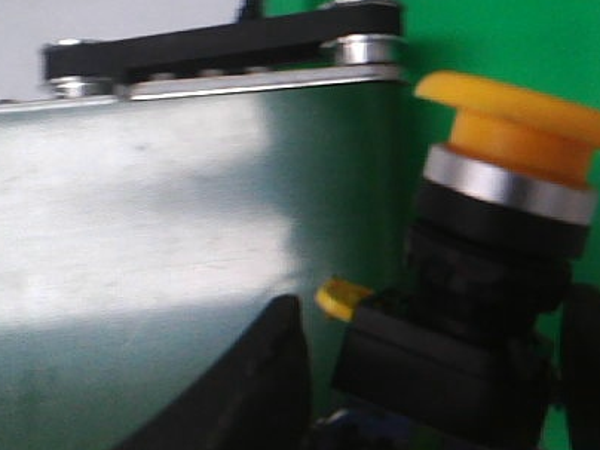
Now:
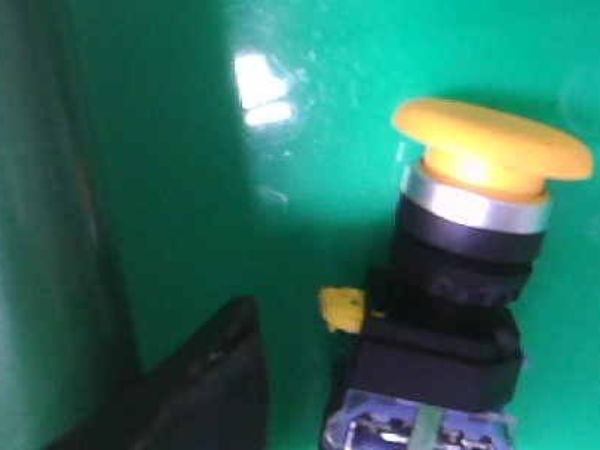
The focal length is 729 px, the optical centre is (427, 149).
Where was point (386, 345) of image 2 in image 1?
moved
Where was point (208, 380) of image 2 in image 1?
on the gripper
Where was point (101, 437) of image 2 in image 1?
on the gripper
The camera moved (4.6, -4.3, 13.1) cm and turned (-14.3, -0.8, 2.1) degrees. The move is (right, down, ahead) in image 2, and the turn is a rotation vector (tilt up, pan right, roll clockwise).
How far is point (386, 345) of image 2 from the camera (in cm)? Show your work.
Match in image 1: it moved, so can't triangulate
Depth ~ 13.3 cm
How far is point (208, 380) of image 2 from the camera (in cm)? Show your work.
Match in image 1: it moves with the camera, so can't triangulate
Depth ~ 8.9 cm
